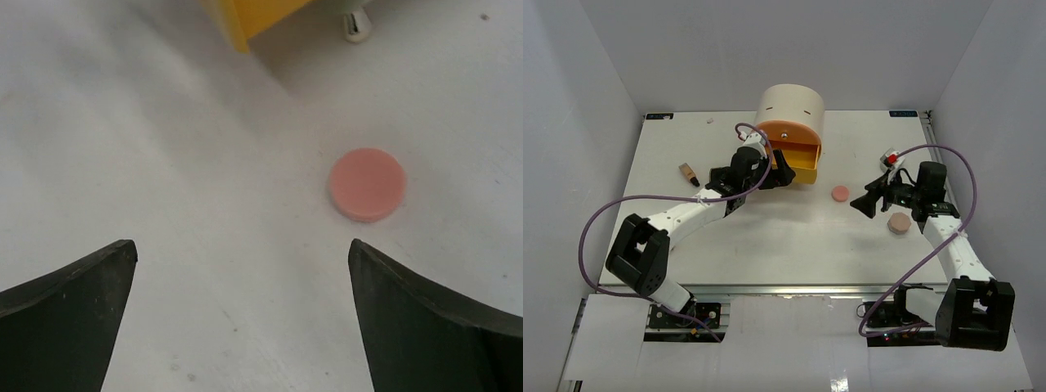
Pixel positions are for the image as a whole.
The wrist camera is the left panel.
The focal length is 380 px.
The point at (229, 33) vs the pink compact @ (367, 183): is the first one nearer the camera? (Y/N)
Y
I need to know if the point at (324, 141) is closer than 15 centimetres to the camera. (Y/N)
N
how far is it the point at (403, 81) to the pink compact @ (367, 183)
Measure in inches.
4 inches
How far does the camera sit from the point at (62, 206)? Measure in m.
0.35 metres
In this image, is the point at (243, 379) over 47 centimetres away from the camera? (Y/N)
N
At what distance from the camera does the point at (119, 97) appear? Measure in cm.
38 centimetres
